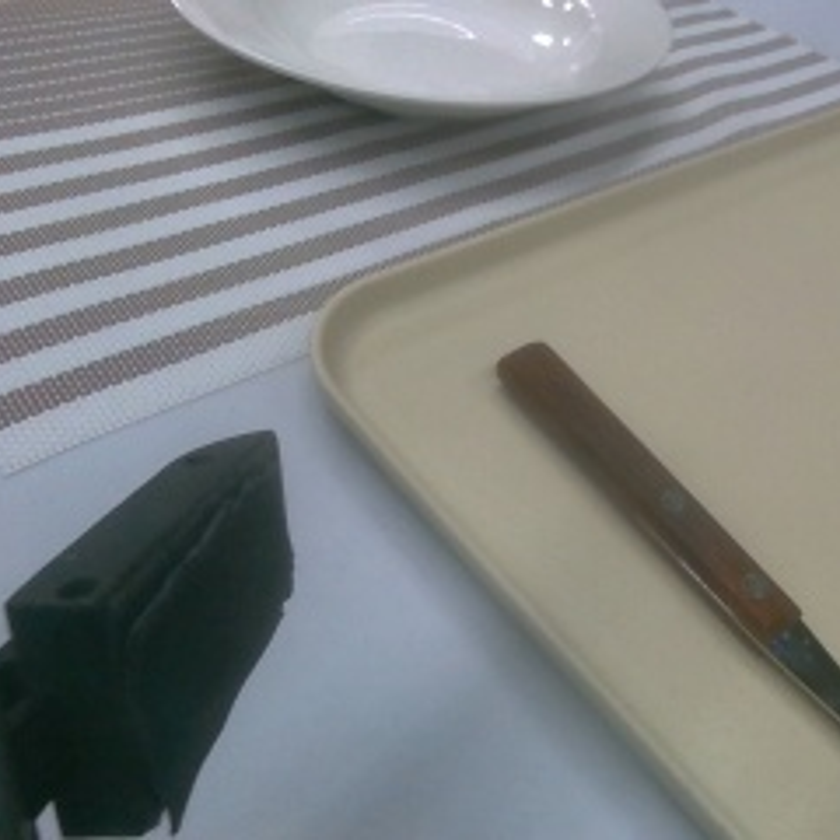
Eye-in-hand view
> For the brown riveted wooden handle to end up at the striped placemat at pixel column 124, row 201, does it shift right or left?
left
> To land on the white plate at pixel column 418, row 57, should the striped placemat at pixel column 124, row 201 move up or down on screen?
up
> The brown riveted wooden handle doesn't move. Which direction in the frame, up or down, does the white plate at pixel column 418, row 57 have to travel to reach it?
down
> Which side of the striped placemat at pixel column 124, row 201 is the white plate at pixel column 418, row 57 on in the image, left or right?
right
